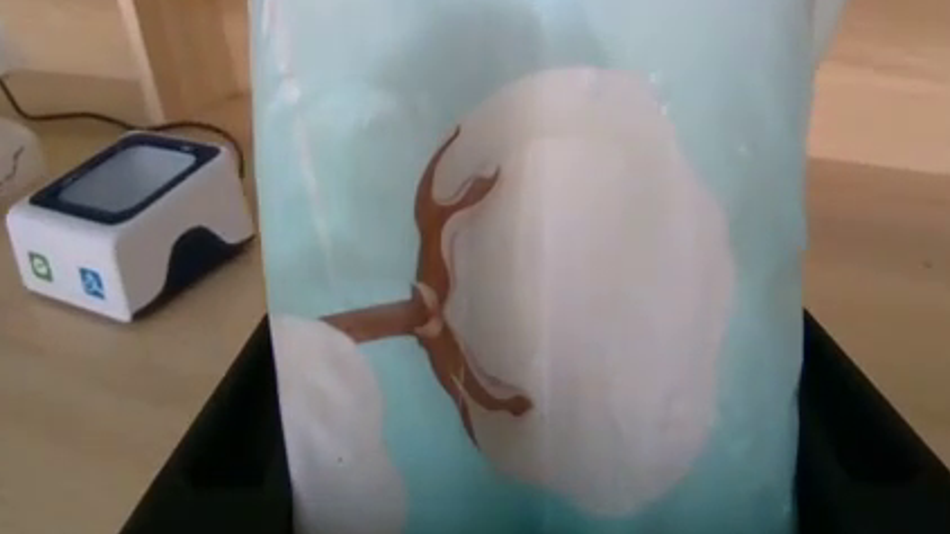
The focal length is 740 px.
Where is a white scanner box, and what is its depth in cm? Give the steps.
Pixel: (140, 219)
Edges: (30, 290), (233, 163)
Size in pixels = √((233 − 30)² + (290 − 163)²) = 239 px
Real size ≈ 14.5 cm
Depth = focal length × real size ÷ size in pixels = 740 × 14.5 ÷ 239 = 44.9 cm
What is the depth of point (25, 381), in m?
0.396
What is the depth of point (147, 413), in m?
0.373
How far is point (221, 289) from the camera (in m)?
0.464
